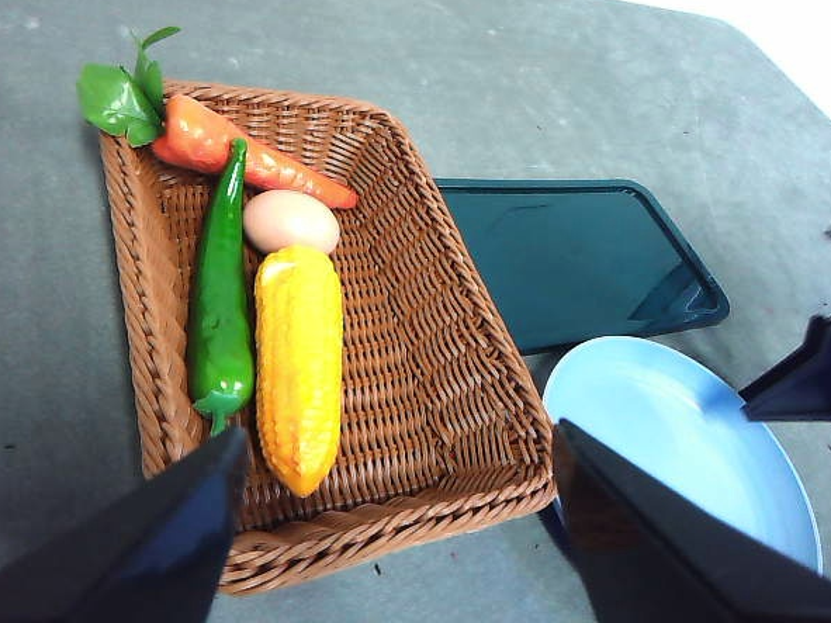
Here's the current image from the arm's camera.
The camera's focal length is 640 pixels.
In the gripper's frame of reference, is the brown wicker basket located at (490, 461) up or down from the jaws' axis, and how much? down: 5.5 inches
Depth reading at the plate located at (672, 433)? 17.9 inches
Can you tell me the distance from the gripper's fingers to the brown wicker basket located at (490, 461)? 9.4 inches
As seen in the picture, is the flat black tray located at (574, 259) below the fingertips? no
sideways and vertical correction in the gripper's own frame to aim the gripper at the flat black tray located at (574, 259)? right: 5.7 inches, then down: 3.8 inches
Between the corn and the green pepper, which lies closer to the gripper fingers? the corn
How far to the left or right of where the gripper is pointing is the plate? right: 7.5 inches
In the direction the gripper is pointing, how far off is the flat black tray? 16.0 inches
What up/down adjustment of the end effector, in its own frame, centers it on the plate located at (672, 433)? down: 7.4 inches
